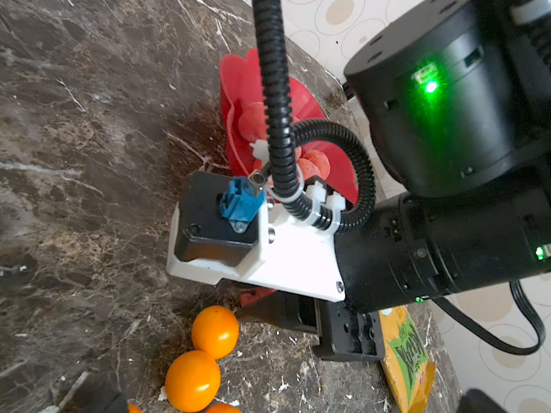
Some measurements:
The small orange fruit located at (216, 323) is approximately 3.2 centimeters in width.
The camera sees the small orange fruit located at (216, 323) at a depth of 22.7 centimeters.
